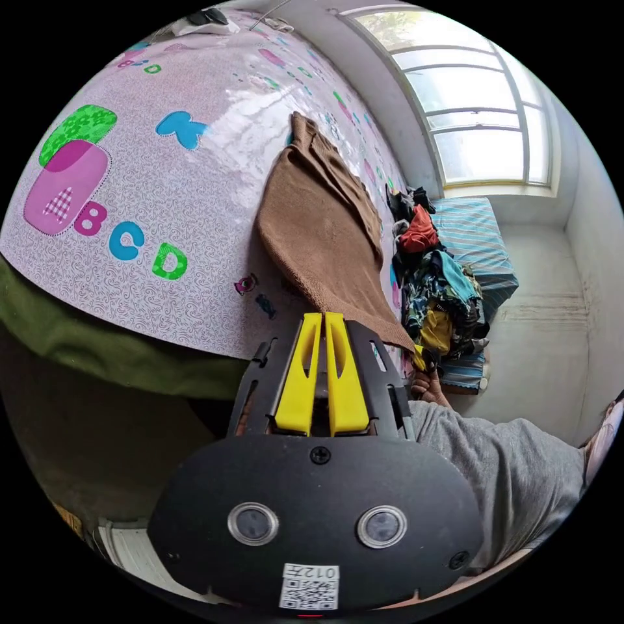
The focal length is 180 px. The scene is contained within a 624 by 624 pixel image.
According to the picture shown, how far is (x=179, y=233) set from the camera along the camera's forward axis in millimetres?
173

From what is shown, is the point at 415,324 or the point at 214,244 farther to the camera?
the point at 415,324

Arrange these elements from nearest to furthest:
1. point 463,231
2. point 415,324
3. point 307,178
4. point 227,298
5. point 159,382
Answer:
point 159,382 → point 227,298 → point 307,178 → point 415,324 → point 463,231

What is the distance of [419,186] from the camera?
168.5cm

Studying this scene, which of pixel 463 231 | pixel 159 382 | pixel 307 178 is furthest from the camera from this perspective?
pixel 463 231

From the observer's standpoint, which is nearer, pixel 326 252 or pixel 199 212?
pixel 199 212

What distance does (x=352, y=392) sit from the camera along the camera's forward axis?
73mm

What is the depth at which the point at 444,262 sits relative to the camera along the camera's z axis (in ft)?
3.340

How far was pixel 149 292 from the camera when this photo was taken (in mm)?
149

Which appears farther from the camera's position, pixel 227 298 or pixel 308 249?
pixel 308 249

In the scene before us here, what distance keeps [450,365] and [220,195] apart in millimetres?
1843

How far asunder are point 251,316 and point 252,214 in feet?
0.520

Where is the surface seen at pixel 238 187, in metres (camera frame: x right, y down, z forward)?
(-0.117, -0.201, 0.228)

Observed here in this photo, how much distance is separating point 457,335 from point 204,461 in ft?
4.662

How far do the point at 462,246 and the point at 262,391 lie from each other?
2143 mm

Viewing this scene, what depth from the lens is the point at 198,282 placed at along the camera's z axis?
0.626 ft

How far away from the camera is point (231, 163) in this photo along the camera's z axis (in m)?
0.212

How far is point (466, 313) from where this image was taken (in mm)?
960

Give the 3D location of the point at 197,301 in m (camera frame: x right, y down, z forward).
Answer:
(-0.136, -0.019, 0.190)

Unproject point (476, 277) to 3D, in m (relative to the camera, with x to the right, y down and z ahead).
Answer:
(1.509, -0.370, 1.273)

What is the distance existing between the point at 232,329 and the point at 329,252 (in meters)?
0.279

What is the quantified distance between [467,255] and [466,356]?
95.8cm

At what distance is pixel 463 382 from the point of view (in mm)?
1218
